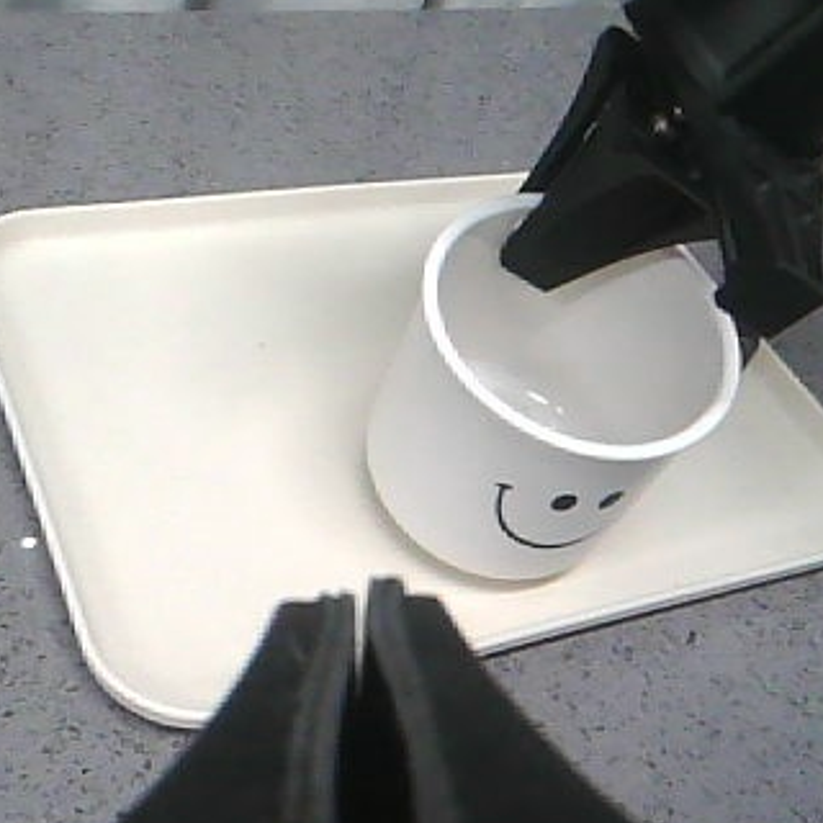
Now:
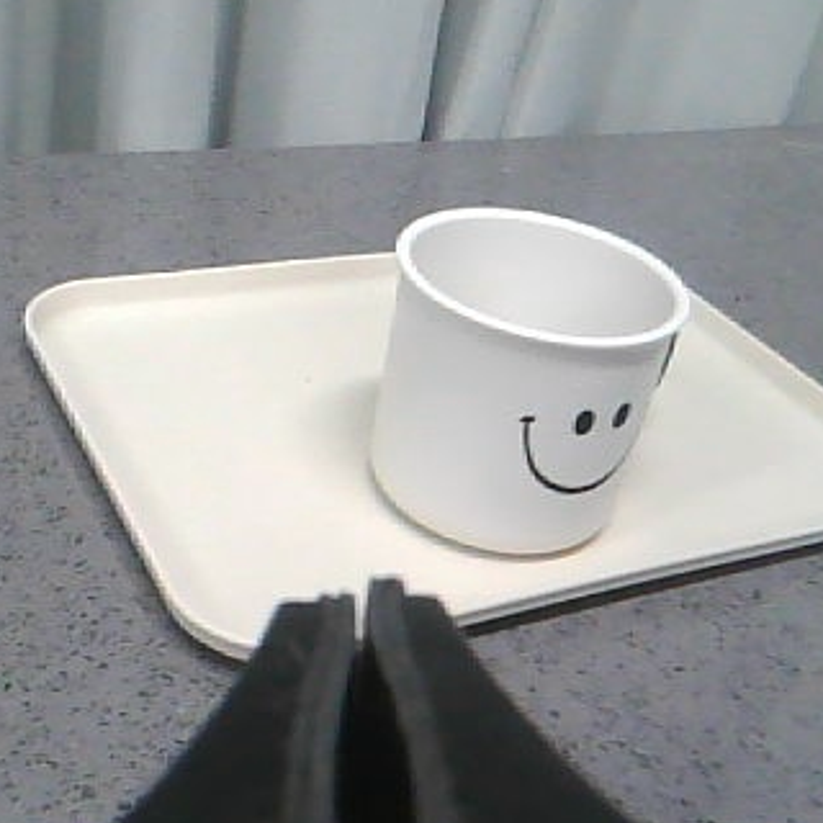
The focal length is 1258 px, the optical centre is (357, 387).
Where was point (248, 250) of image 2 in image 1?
[215, 159]
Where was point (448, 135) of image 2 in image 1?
[454, 0]
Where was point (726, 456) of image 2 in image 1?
[687, 460]
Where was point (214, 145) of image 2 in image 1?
[193, 4]
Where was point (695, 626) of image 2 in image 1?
[623, 676]
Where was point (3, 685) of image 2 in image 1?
out of view
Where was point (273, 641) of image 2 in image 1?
on the gripper
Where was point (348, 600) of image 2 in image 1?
on the gripper
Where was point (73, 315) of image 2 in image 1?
[14, 253]
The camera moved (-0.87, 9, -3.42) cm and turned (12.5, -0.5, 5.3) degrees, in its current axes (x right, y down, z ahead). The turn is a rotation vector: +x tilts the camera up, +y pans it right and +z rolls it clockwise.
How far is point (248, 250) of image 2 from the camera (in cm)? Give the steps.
Match in image 1: (215, 159)
Lens distortion: small
Corrected for the turn = (215, 159) rotated by (-12.5, 0.5, -5.3) degrees = (221, 449)
Shift in y = 449 - 250 = 199 px
Pixels from centre = 449 - 387 = 62 px
Depth = (focal length · move down - pixels from centre · move ahead) / shift = (1258 · 9 - 62 · (-3.42)) / 199 = (11322 - (-212.04)) / 199 = 11534.04 / 199 = 58.0 cm
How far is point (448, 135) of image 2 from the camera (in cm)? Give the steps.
Match in image 1: (454, 0)
Lens distortion: small
Corrected for the turn = (454, 0) rotated by (-12.5, 0.5, -5.3) degrees = (438, 278)
Shift in y = 278 - 135 = 143 px
Pixels from centre = 278 - 387 = -109 px
Depth = (focal length · move down - pixels from centre · move ahead) / shift = (1258 · 9 - (-109) · (-3.42)) / 143 = (11322 - 372.78) / 143 = 10949.22 / 143 = 76.6 cm
